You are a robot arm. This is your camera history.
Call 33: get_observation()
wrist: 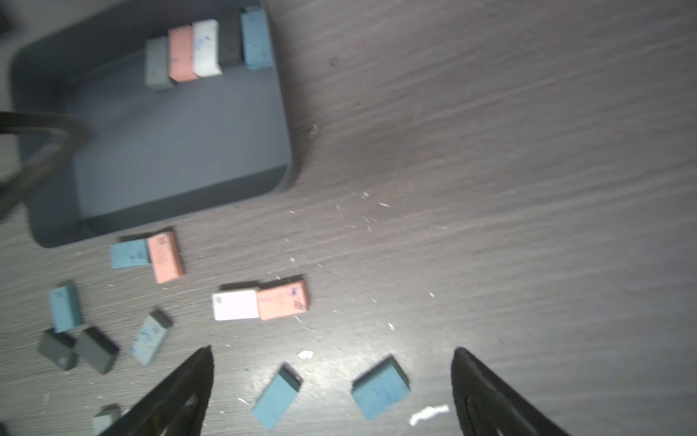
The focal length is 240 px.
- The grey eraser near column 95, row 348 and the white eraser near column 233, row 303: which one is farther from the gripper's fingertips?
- The grey eraser
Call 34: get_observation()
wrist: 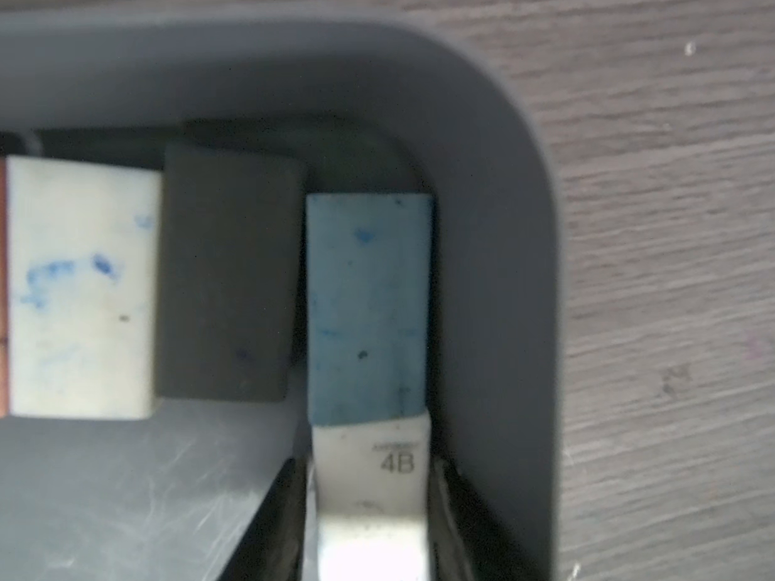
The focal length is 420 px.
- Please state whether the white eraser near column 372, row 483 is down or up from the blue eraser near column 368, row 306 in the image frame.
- Down
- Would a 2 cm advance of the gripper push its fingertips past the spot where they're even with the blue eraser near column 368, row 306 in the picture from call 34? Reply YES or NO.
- YES
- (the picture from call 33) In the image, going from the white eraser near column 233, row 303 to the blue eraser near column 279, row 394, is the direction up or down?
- Down
